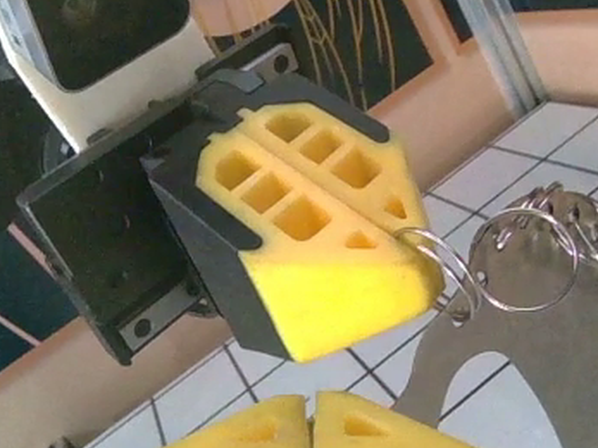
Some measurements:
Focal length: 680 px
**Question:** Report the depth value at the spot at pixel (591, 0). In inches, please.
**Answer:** Depth: 27.9 inches.

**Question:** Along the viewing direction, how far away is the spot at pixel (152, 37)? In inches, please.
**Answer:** It's about 7.0 inches away.

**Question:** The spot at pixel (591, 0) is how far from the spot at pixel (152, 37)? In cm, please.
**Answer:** Straight line: 66.4 centimetres.

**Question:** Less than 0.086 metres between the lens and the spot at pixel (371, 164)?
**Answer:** no

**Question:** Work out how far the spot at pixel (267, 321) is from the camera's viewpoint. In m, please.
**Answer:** Approximately 0.159 metres.

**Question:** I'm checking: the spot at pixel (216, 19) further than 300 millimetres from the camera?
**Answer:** yes

